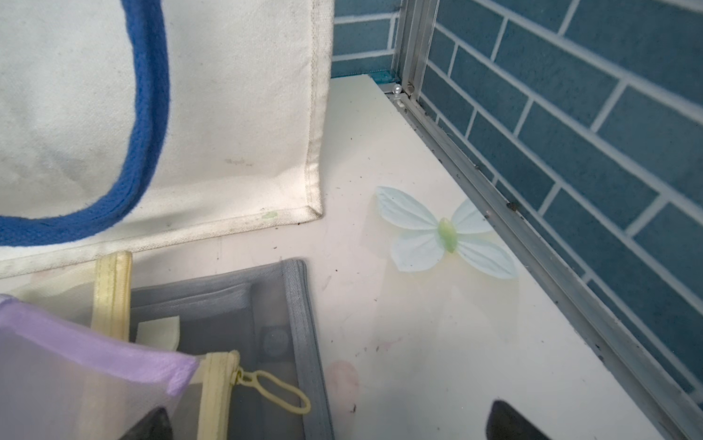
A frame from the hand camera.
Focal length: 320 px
The image puts point [9, 119] at a depth of 12.4 centimeters.
The estimated distance from point [9, 119] to point [496, 286] is 28.3 centimeters.
Of point [68, 329] and point [228, 311], the more remote from the camera is point [228, 311].
